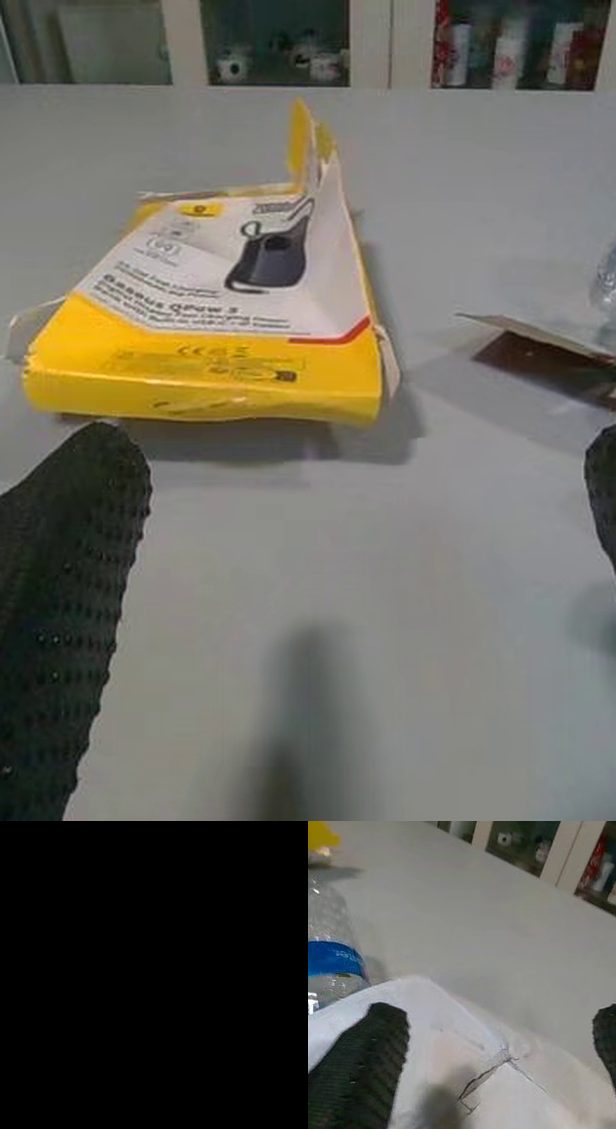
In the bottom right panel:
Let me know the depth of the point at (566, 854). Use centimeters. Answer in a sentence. The range from the camera to the point at (566, 854) is 100.2cm.
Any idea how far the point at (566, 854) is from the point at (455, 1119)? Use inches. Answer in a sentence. As the crow flies, the point at (566, 854) to the point at (455, 1119) is 40.3in.
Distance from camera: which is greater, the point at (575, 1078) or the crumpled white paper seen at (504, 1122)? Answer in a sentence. Seen from the camera, of the point at (575, 1078) and the crumpled white paper seen at (504, 1122) the further one is the point at (575, 1078).
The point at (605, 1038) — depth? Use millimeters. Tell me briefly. The point at (605, 1038) lies at roughly 94mm from the camera.
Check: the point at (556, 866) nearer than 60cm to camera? nope
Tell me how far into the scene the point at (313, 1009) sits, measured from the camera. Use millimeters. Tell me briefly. The camera is separated from the point at (313, 1009) by 145mm.
